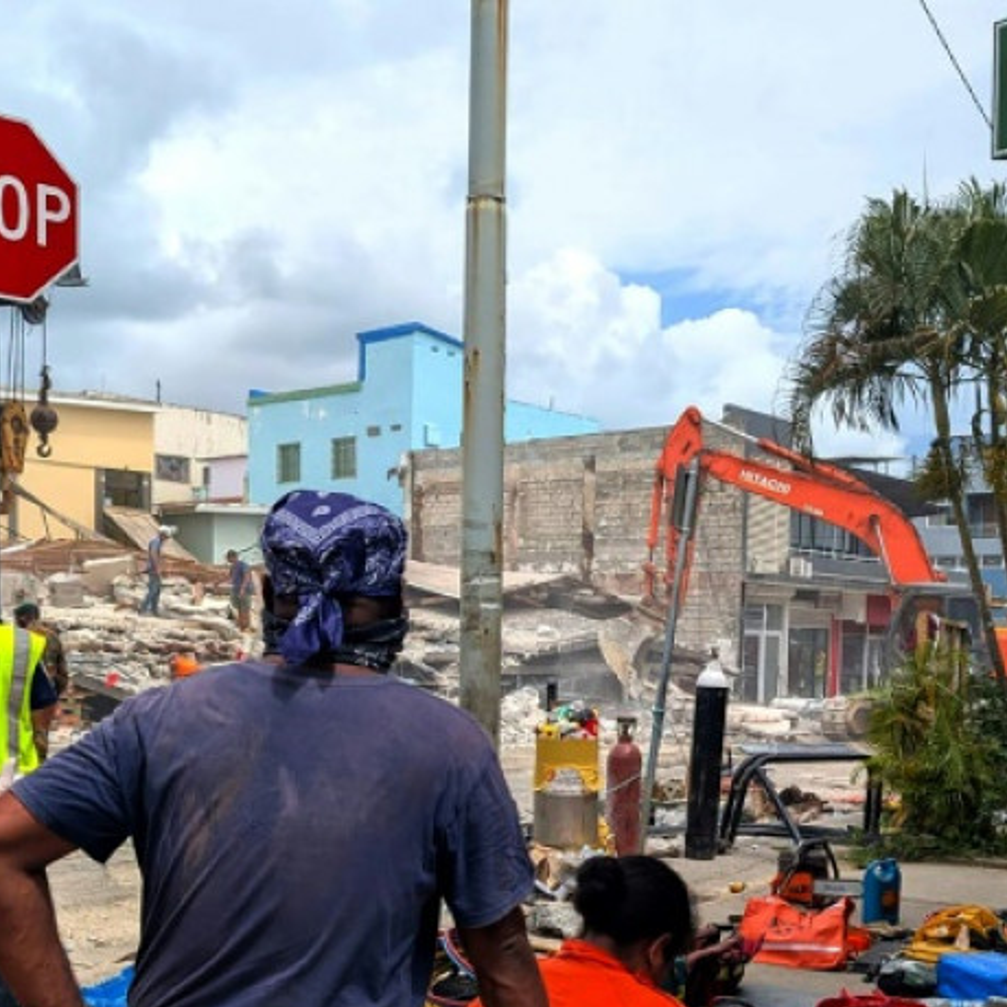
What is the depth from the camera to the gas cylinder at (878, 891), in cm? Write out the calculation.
Opposite edges: (882, 858), (880, 925)
Physical span across the view ≈ 36.1 cm
Apparent span = √((882 − 880)² + (925 − 858)²) = 67 px
Focal length ≈ 1420 px
Distance = focal length × physical span / apparent span = 1420 × 36.1 / 67 = 765.1 cm
